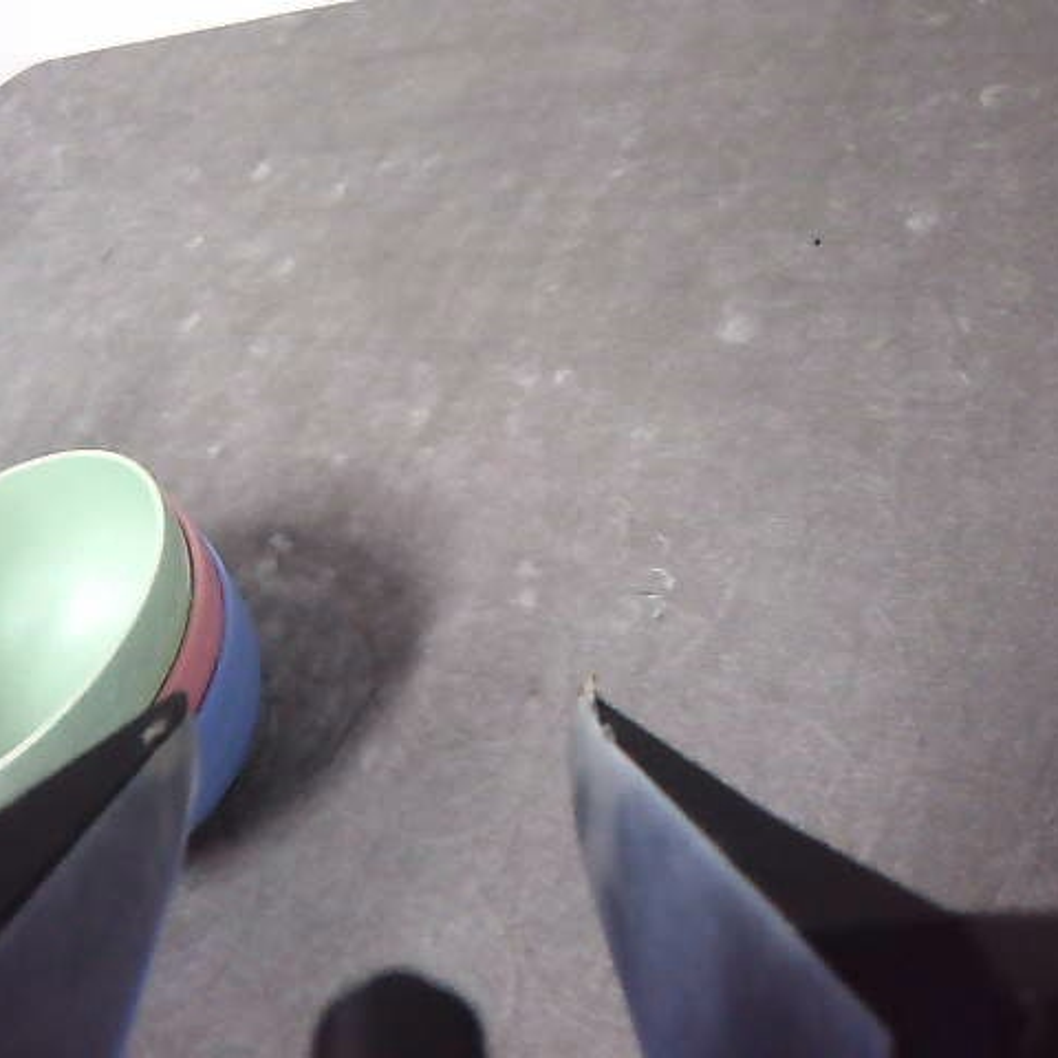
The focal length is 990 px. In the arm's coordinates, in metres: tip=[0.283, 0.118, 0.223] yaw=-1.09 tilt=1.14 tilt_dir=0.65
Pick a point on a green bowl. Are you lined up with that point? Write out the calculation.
Green bowl: at (16, 629)
Spot straight below the gripper: below the image
Error right in the image ≈ -0.219 m
Error up in the image ≈ 0.176 m
Image right, in the arm's axes = (cos(yaw), sin(yaw)) = (cos(-1.09), sin(-1.09)) = (0.462, -0.887)
Image up, in the arm's axes = (-sin(yaw), cos(yaw)) = (0.887, 0.462)
Move = error right * image right + error up * image up = -0.219 * (0.462, -0.887) + 0.176 * (0.887, 0.462) = (0.055, 0.276) m
New position = tip + move = (0.283, 0.118) + (0.055, 0.276) = (0.338, 0.394) m
Length of the move = sqrt(0.055^2 + 0.276^2) = 0.281 m
Lined up (within 0.02 m)? 0.281 >= 0.02, so no
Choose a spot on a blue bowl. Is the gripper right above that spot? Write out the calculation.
Blue bowl: at (225, 717)
Spot straight below the gripper: below the image
Error right in the image ≈ -0.117 m
Error up in the image ≈ 0.116 m
Image right, in the arm's axes = (cos(yaw), sin(yaw)) = (cos(-1.09), sin(-1.09)) = (0.462, -0.887)
Image up, in the arm's axes = (-sin(yaw), cos(yaw)) = (0.887, 0.462)
Move = error right * image right + error up * image up = -0.117 * (0.462, -0.887) + 0.116 * (0.887, 0.462) = (0.049, 0.157) m
New position = tip + move = (0.283, 0.118) + (0.049, 0.157) = (0.332, 0.275) m
Length of the move = sqrt(0.049^2 + 0.157^2) = 0.164 m
Lined up (within 0.02 m)? 0.164 >= 0.02, so no
